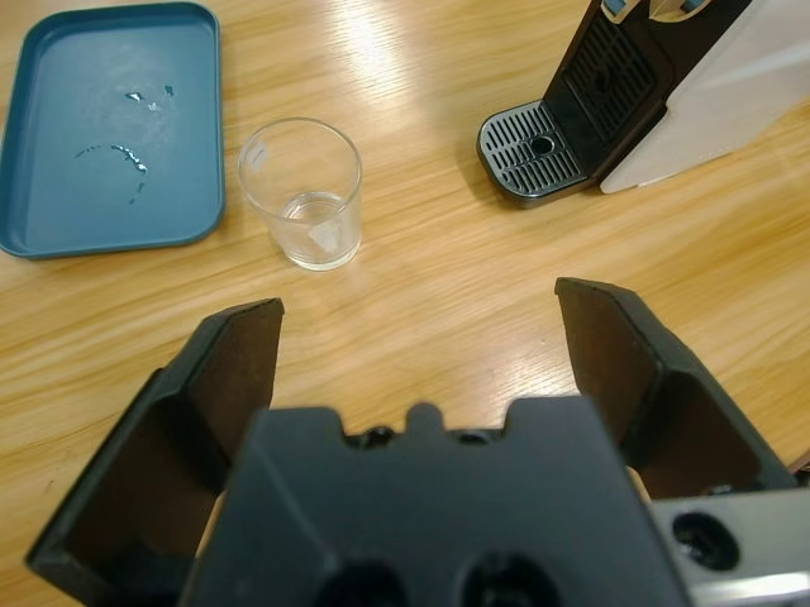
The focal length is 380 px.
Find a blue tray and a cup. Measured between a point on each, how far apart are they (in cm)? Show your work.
Blue tray: pixel (110, 163), depth ≈ 29.5 cm
Cup: pixel (299, 165), depth ≈ 29.1 cm
Gap across the image ≈ 15.3 cm
Depth gap = 29.5 - 29.1 = 0.4 cm
Straight-line distance = sqrt(gap across the image^2 + depth gap^2) = sqrt(15.3^2 + 0.4^2) = 15.3 cm
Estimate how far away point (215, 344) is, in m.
0.086
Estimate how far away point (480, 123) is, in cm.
34.6
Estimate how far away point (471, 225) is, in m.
0.320
